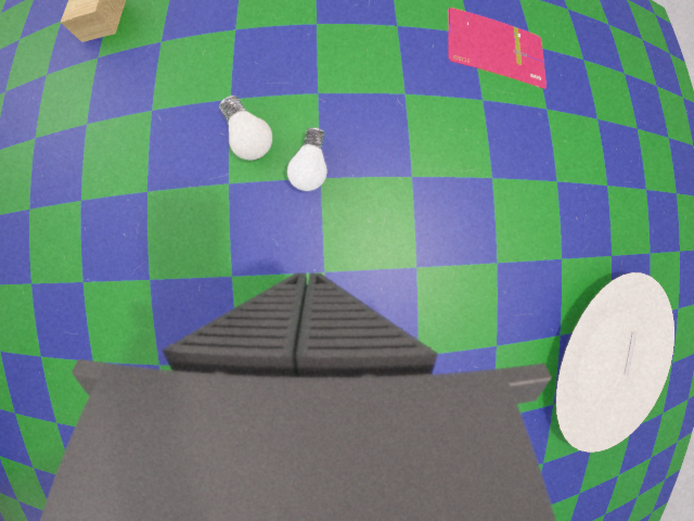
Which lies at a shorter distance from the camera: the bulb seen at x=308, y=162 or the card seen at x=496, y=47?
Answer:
Between the card seen at x=496, y=47 and the bulb seen at x=308, y=162, the nearer to the camera turns out to be the bulb.
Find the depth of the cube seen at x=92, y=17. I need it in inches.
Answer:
The distance between the lens and the cube seen at x=92, y=17 is 6.8 in.
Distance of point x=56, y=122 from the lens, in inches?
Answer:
Seen from the camera, point x=56, y=122 lies at a depth of 7.9 in.
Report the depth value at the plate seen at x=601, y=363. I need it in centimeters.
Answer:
The camera is separated from the plate seen at x=601, y=363 by 23.8 cm.
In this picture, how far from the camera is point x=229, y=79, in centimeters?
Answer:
The z-distance from the camera to point x=229, y=79 is 21.2 cm.
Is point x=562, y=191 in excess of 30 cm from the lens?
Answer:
no
